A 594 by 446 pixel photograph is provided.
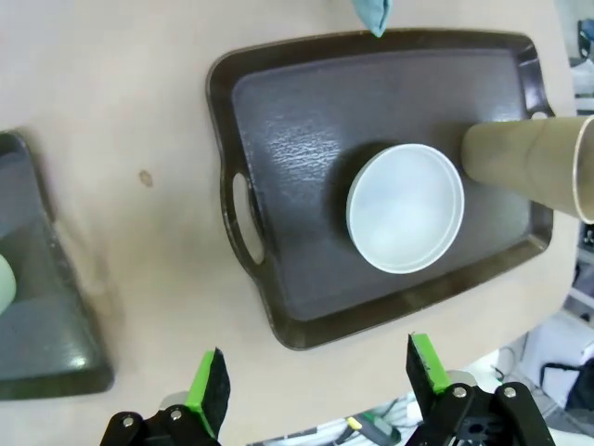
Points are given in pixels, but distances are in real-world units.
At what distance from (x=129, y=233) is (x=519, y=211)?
45.3 cm

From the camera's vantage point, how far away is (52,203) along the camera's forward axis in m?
0.265

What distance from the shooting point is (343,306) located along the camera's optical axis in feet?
1.148

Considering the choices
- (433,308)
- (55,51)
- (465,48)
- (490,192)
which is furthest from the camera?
(433,308)

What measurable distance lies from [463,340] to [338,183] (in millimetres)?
294

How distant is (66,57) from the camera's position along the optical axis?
9.17 inches

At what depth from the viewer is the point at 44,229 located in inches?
10.40

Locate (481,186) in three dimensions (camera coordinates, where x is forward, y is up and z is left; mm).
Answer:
(346, 48, -213)

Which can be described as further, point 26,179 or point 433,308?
point 433,308

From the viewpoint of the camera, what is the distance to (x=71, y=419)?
0.326 meters

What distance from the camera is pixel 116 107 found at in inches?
10.16

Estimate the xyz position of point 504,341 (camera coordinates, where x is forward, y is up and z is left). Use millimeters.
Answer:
(438, -177, -326)

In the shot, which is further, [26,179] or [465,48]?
[465,48]

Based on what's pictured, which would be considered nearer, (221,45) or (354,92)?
(221,45)

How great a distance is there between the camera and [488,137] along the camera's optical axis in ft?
0.921

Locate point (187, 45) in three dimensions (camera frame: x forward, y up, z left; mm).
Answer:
(257, 162, 96)

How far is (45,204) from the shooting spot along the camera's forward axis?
25.6cm

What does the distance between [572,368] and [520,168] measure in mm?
2002

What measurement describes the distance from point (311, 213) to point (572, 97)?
44.4 cm

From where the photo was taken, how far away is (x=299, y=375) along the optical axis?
368 mm

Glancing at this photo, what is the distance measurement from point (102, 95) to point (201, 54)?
98mm

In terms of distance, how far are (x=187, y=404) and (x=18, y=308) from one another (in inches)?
12.63

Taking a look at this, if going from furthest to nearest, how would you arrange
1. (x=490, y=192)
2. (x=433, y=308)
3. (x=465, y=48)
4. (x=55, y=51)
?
(x=433, y=308), (x=490, y=192), (x=465, y=48), (x=55, y=51)
